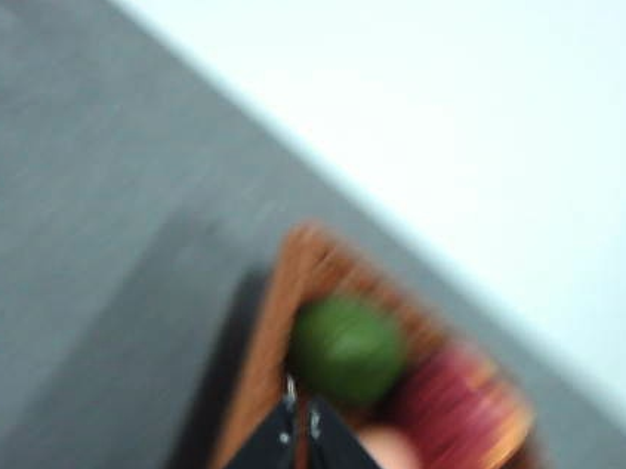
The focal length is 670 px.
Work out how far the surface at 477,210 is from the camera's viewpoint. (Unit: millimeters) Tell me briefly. Close to 765 millimeters.
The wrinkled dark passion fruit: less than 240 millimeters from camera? This image doesn't seem to have a wrinkled dark passion fruit in it.
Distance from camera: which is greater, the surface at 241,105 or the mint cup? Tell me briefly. I don't see any mint cup in this image.
